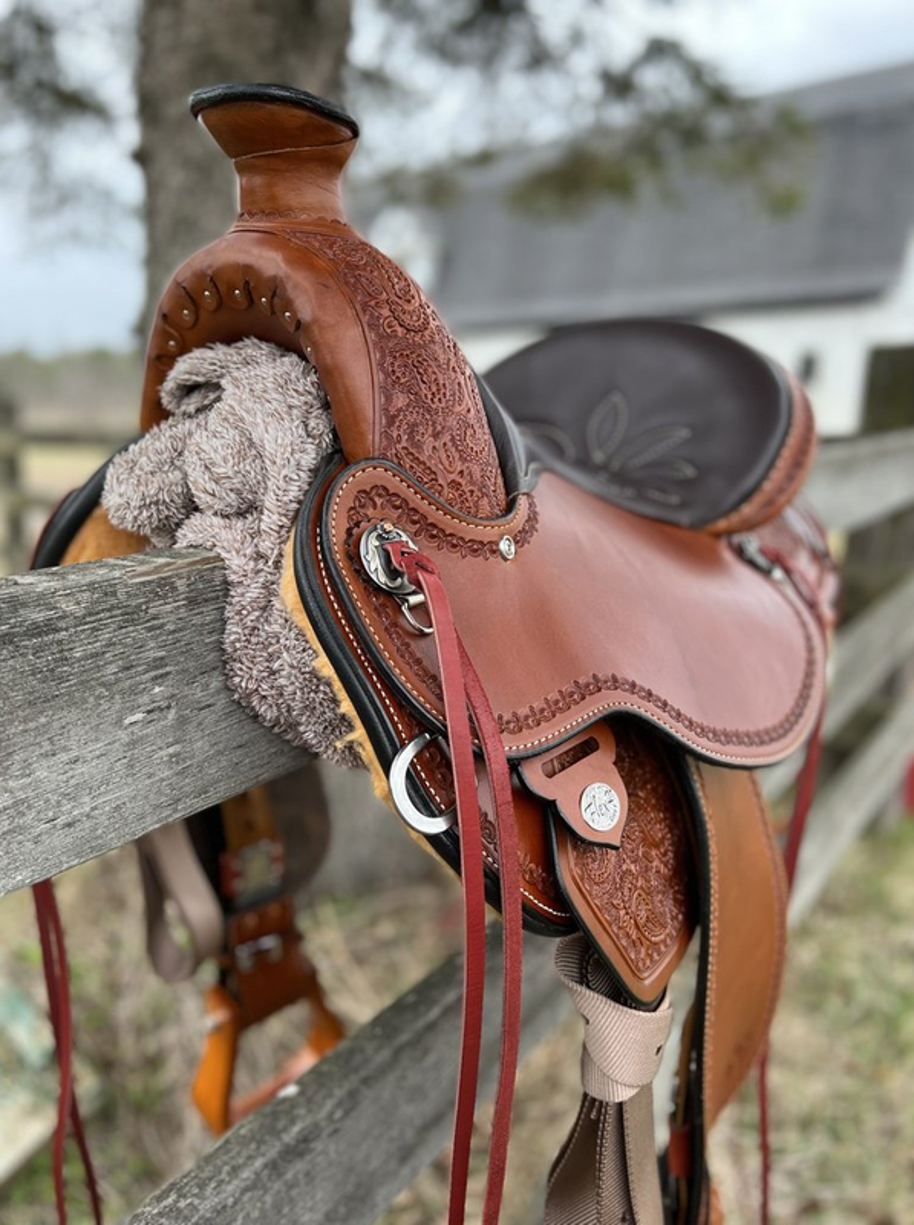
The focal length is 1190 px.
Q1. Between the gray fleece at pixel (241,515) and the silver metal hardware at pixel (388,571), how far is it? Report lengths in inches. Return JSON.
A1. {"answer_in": 4.6}

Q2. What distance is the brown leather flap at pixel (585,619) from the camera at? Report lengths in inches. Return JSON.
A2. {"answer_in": 29.7}

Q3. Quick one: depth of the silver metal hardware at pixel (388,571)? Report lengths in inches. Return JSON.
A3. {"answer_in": 25.5}

